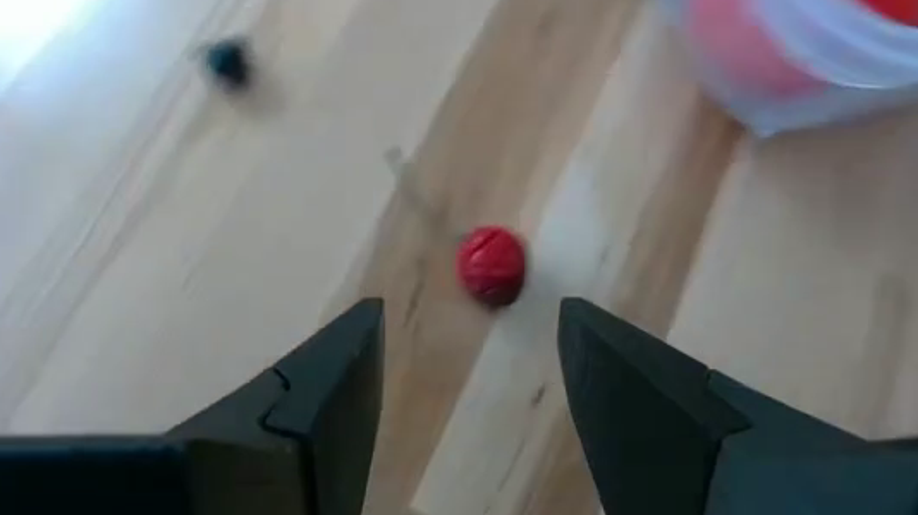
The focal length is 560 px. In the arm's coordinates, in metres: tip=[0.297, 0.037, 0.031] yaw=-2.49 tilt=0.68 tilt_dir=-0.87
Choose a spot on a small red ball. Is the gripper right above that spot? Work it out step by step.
Small red ball: at (492, 265)
Going straight down, the gripper lands at: (476, 354)
Error right in the image: about 0.004 m
Error up in the image: about 0.022 m
Image right, in the arm's axes = (cos(yaw), sin(yaw)) = (cos(-2.49), sin(-2.49)) = (-0.795, -0.606)
Image up, in the arm's axes = (-sin(yaw), cos(yaw)) = (0.606, -0.795)
Move = error right * image right + error up * image up = 0.004 * (-0.795, -0.606) + 0.022 * (0.606, -0.795) = (0.010, -0.020) m
New position = tip + move = (0.297, 0.037) + (0.010, -0.020) = (0.307, 0.017) m
Length of the move = sqrt(0.010^2 + (-0.020)^2) = 0.022 m
Lined up (within 0.02 m)? 0.022 >= 0.02, so no
